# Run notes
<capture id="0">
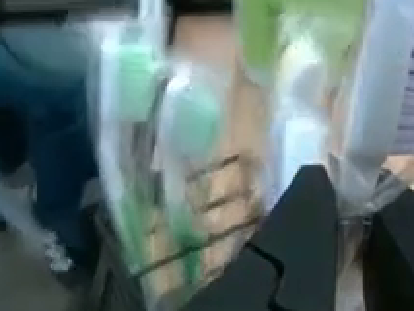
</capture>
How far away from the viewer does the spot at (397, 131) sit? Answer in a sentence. The distance between the lens and the spot at (397, 131) is 9.0 centimeters.
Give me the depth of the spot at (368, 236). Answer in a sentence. The spot at (368, 236) has a depth from the camera of 8.6 centimeters.
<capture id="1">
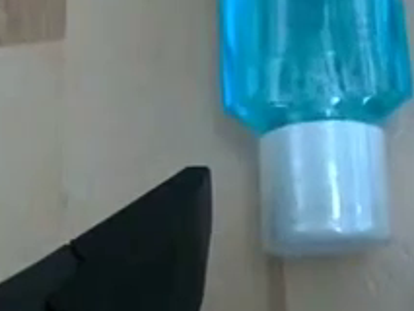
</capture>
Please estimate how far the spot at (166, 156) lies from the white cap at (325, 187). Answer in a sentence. The distance separating the spot at (166, 156) and the white cap at (325, 187) is roughly 4.0 centimeters.
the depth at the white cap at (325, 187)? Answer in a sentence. The white cap at (325, 187) lies at roughly 10.2 centimeters from the camera.
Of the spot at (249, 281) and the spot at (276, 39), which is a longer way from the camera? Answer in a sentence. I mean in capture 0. For the spot at (249, 281) versus the spot at (276, 39), the deeper object is the spot at (276, 39).
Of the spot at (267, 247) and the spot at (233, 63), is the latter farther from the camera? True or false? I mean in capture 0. true
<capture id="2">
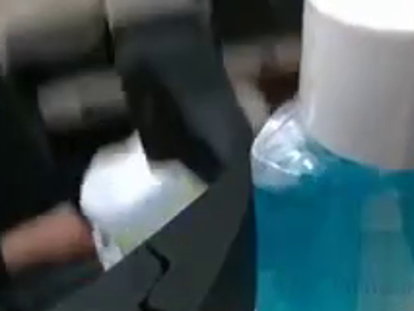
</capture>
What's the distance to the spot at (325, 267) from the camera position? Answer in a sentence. From where the picture was taken, the spot at (325, 267) is about 8.4 centimeters away.
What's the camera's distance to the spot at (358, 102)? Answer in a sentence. The z-distance from the camera to the spot at (358, 102) is 6.8 centimeters.
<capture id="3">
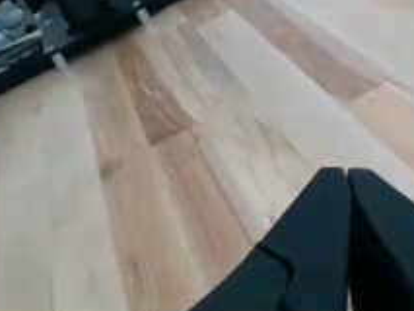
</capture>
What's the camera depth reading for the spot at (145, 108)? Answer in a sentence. The distance between the lens and the spot at (145, 108) is 56.2 centimeters.
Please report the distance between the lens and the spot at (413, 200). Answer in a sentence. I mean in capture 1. The camera sees the spot at (413, 200) at a depth of 12.0 centimeters.
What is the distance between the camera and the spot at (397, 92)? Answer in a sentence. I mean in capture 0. The depth of the spot at (397, 92) is 8.7 centimeters.
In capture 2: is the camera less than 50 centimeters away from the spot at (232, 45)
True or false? true
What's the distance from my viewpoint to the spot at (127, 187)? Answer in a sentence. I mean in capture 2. The scene depth at the spot at (127, 187) is 46.7 centimeters.
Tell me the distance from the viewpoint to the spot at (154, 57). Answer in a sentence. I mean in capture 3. Relative to the camera, the spot at (154, 57) sits at a depth of 64.0 centimeters.
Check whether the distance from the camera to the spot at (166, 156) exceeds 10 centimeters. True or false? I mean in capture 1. true
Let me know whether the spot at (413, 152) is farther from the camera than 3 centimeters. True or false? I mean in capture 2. true
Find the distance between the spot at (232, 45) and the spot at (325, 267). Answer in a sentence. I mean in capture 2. The distance of the spot at (232, 45) from the spot at (325, 267) is about 13.3 centimeters.
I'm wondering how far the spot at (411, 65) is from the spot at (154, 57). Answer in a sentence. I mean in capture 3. In the real scene, the spot at (154, 57) and the spot at (411, 65) are separated by 28.9 centimeters, point to point.
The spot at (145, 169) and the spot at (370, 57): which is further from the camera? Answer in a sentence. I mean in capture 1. Of the pair the spot at (145, 169) and the spot at (370, 57), the one farther out is the spot at (145, 169).
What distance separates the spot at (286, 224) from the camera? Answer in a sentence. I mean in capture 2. In camera coordinates, the spot at (286, 224) has a depth of 8.5 centimeters.
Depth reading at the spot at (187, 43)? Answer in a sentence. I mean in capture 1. Relative to the camera, the spot at (187, 43) sits at a depth of 13.6 centimeters.
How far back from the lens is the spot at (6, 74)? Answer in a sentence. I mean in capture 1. From where the picture was taken, the spot at (6, 74) is about 14.2 centimeters away.
